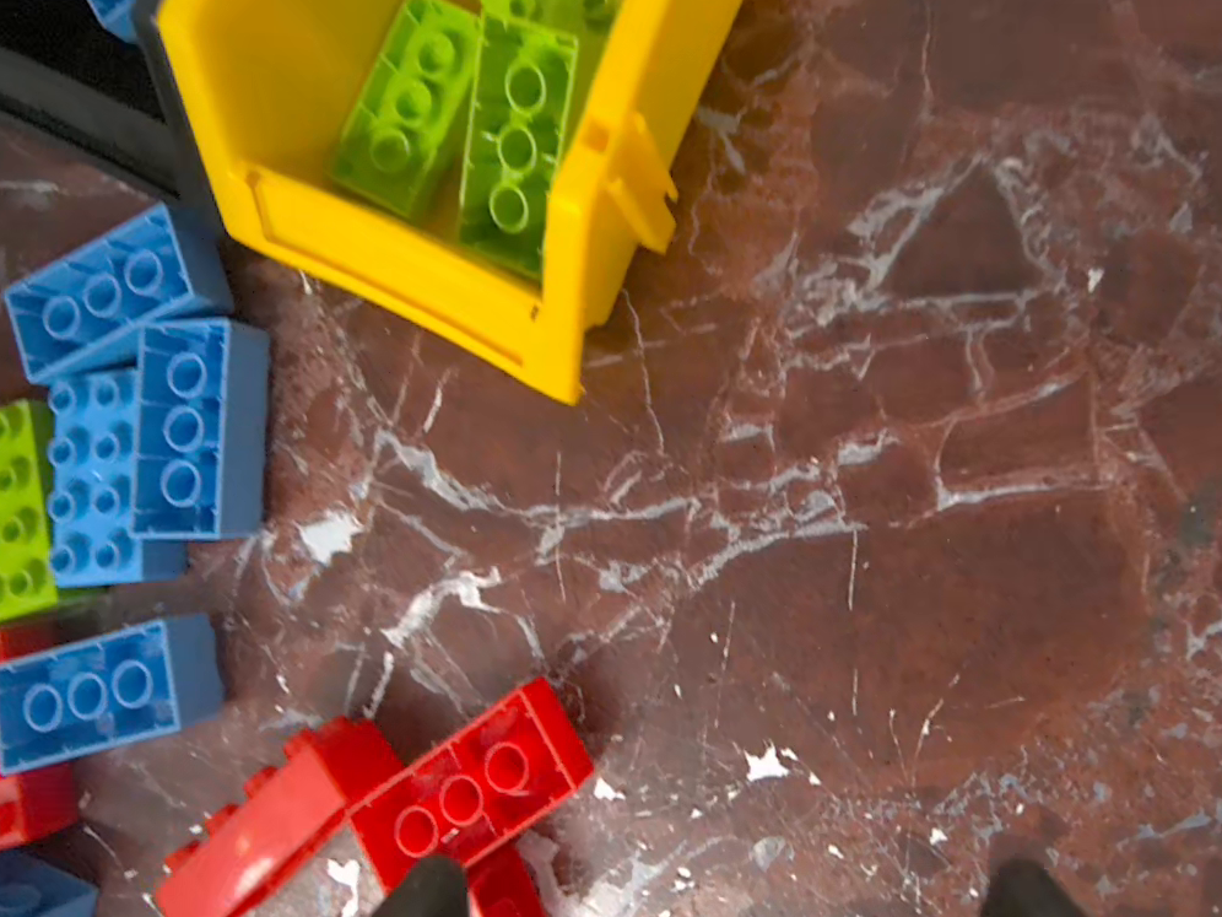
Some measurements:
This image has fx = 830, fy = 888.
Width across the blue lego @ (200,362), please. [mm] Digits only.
40
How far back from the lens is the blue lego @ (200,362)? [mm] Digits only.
270
